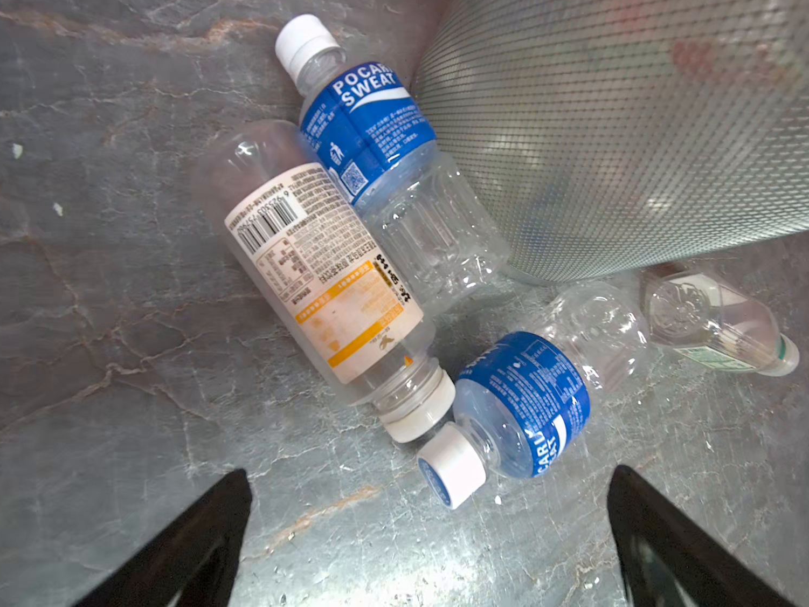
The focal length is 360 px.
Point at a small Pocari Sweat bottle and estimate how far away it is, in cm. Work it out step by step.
Position in the image: (370, 133)
Opposite edges: (293, 18), (473, 290)
Apparent size = √((473 − 293)² + (290 − 18)²) = 326 px
Real size ≈ 15.9 cm
Depth = focal length × real size ÷ apparent size = 360 × 15.9 ÷ 326 = 17.6 cm
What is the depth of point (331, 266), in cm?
15.4
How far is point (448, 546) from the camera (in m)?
0.21
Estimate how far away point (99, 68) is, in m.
0.18
